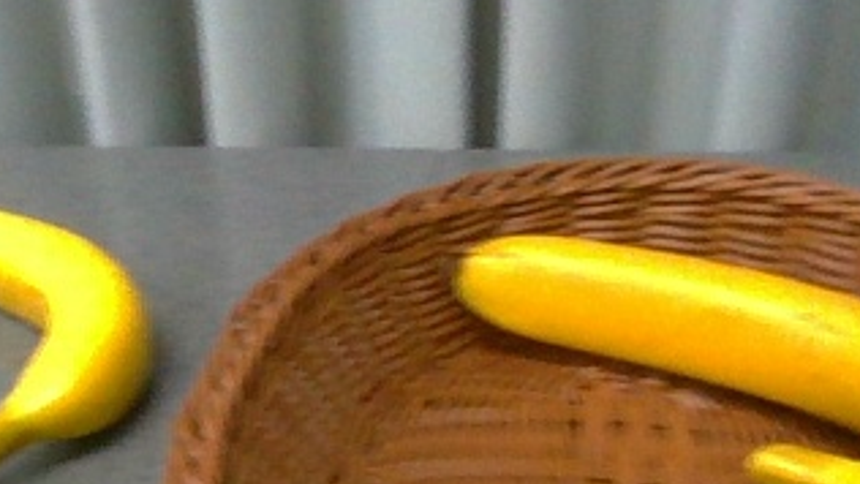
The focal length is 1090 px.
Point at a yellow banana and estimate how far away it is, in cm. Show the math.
Position in the image: (820, 352)
Edge pixels: (734, 388), (770, 276)
Size in the image = √((770 − 734)² + (388 − 276)²) = 118 px
Actual size ≈ 3.7 cm
Depth = focal length × actual size ÷ size in the image = 1090 × 3.7 ÷ 118 = 34.2 cm
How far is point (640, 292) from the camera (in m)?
0.358
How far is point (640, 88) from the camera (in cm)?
61.7
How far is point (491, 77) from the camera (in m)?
0.619
